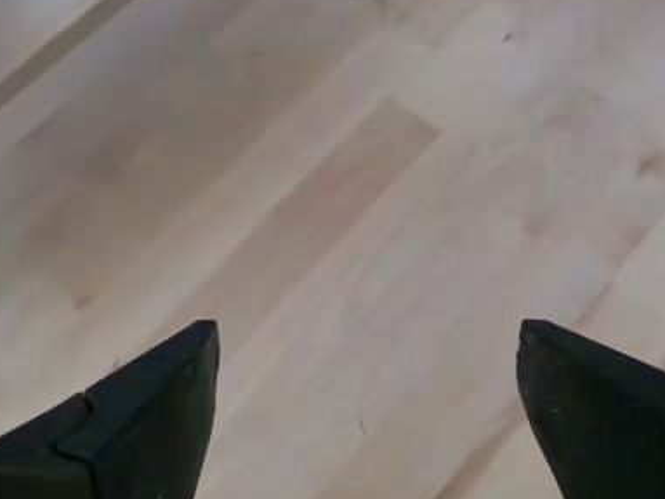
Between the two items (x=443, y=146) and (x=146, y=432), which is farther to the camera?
(x=443, y=146)

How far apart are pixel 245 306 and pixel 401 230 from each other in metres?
0.110

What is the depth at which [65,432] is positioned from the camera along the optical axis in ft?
0.209

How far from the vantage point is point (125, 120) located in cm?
41.0

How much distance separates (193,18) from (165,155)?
12.5 centimetres

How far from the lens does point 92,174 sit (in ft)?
1.299

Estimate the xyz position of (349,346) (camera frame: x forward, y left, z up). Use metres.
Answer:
(0.339, -0.010, -0.058)

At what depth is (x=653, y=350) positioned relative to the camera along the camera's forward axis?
0.325m

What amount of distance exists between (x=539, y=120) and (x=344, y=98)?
13.4cm

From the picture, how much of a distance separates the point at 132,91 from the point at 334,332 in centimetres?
24.2

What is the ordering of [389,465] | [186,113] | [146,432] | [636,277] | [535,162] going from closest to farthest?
[146,432]
[389,465]
[636,277]
[535,162]
[186,113]

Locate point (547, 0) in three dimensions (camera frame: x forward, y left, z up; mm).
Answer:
(416, -159, 184)

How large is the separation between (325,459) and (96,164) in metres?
0.259

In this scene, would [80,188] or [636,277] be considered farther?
[80,188]

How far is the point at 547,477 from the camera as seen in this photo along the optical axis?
0.306 meters

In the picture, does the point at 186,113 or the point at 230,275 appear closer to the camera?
the point at 230,275

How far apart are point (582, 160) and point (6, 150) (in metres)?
0.410

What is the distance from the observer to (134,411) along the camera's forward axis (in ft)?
0.227

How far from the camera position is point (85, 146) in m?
0.405

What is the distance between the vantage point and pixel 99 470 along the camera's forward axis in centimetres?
6.0

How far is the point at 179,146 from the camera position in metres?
0.398

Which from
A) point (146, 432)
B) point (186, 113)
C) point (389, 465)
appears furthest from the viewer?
point (186, 113)

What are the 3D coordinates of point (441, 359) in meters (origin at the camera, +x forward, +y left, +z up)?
(0.332, -0.063, -0.064)
